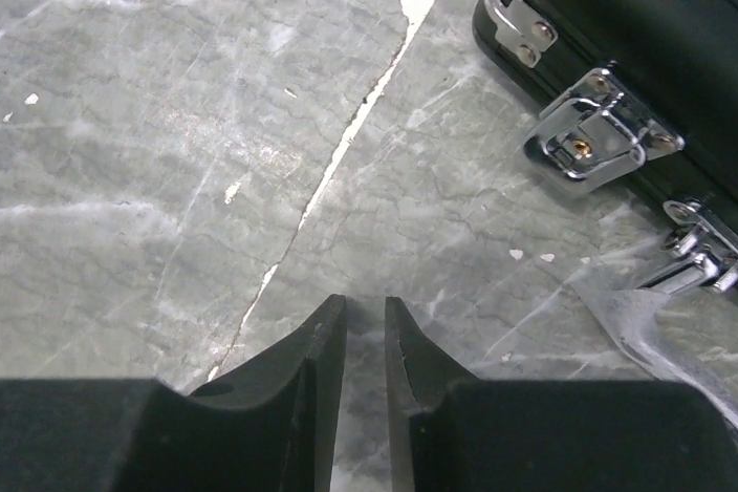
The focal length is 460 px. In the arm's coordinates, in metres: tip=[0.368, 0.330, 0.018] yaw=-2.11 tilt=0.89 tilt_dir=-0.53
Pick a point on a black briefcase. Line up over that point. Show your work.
Black briefcase: at (670, 81)
Spot straight below the gripper: (364, 304)
Offset right in the picture ~ 0.070 m
Offset up in the picture ~ 0.054 m
Picture right, in the arm's axes = (cos(yaw), sin(yaw)) = (cos(-2.11), sin(-2.11)) = (-0.513, -0.858)
Picture up, in the arm's axes = (-sin(yaw), cos(yaw)) = (0.858, -0.513)
Move = offset right * picture right + offset up * picture up = 0.070 * (-0.513, -0.858) + 0.054 * (0.858, -0.513) = (0.010, -0.088) m
Target = tip + move = (0.368, 0.330) + (0.010, -0.088) = (0.378, 0.242) m
Distance to move = sqrt(0.010**2 + (-0.088)**2) = 0.089 m
Lined up already (within 0.02 m)? 0.089 >= 0.02, so no
